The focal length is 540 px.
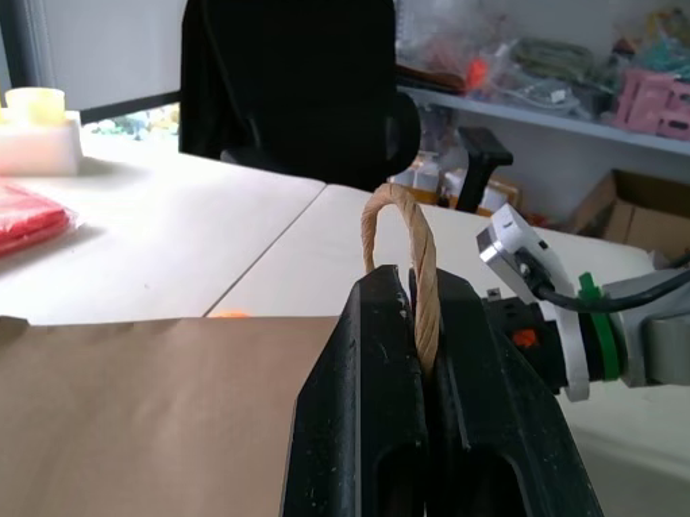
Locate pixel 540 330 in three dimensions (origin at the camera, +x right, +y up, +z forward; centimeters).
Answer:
(10.5, -3.8, 28.4)

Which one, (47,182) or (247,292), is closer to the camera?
(247,292)

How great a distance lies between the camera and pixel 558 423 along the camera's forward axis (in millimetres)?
63

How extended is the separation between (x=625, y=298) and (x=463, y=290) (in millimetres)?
227

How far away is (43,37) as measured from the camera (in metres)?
0.90

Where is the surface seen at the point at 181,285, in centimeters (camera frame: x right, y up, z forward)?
(-13.8, -2.3, 45.3)

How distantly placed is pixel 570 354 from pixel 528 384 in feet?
0.77

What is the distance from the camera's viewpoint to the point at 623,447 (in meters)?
0.35

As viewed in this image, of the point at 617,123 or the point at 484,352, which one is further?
the point at 617,123

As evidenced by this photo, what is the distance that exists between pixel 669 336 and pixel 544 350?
0.06 metres

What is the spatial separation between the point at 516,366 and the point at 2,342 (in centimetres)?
24.8

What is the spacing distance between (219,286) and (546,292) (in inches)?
10.83

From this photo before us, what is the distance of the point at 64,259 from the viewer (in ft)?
1.53

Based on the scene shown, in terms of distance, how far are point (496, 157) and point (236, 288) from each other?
87.0cm

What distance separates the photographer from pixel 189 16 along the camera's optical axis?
1141 mm

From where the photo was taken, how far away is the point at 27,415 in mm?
219

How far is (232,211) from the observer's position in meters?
0.59

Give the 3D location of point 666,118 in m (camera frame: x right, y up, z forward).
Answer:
(0.813, 0.356, 1.324)

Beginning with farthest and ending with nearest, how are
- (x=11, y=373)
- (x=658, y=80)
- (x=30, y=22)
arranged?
(x=658, y=80)
(x=30, y=22)
(x=11, y=373)

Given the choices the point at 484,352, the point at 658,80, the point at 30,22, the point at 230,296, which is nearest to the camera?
the point at 484,352

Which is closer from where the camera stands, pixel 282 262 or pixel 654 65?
pixel 282 262

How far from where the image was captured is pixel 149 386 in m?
0.24

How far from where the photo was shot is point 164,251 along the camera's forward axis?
0.50 meters
